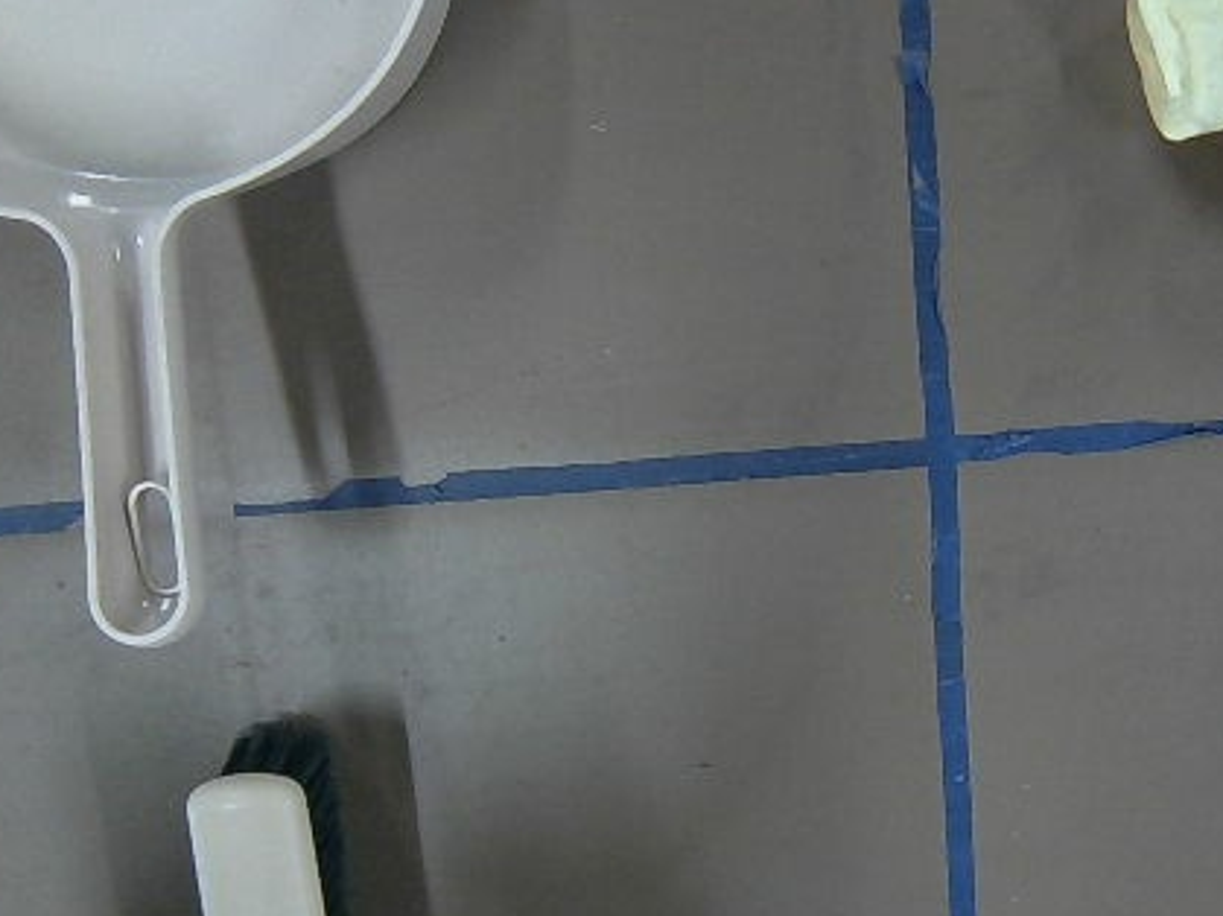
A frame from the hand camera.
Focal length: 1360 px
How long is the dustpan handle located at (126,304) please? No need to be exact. 13 centimeters
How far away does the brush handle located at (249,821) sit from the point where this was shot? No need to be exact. 44 centimeters
